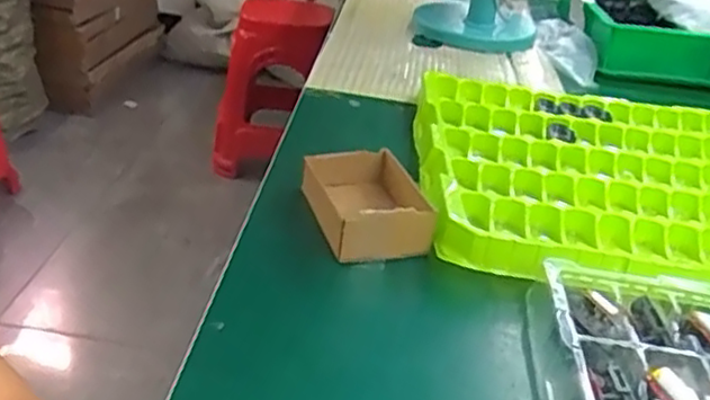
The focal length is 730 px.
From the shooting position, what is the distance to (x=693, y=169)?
77.4 cm

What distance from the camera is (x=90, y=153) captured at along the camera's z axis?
2.301 meters

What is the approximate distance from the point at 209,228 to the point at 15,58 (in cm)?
81.2

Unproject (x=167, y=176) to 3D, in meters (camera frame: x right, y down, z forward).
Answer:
(-0.570, -0.072, 2.219)

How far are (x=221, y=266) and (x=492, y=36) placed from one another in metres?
0.963

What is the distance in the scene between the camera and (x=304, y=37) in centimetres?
194.8

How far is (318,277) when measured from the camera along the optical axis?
22.30 inches

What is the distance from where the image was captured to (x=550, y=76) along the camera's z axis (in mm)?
1070

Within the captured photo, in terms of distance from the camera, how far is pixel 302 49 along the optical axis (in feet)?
6.411

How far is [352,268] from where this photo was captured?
0.575 metres

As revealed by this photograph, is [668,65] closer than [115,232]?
Yes

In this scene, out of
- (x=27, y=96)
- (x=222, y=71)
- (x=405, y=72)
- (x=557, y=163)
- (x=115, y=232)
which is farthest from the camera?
(x=222, y=71)

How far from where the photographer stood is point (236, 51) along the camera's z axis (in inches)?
85.96

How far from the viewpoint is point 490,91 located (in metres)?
0.891

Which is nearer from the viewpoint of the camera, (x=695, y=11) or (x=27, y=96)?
(x=695, y=11)

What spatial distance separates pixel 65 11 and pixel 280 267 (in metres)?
2.021

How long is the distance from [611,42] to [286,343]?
2.670 feet

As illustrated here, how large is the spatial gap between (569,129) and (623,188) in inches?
5.52

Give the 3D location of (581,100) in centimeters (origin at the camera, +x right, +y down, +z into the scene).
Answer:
(28.1, -12.3, 90.2)

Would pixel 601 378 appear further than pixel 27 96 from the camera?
No

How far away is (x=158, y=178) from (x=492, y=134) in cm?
161.1

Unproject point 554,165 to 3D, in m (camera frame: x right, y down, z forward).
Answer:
(0.205, -0.036, 0.747)

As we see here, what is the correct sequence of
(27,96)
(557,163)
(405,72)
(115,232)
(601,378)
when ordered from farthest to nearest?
(27,96) → (115,232) → (405,72) → (557,163) → (601,378)
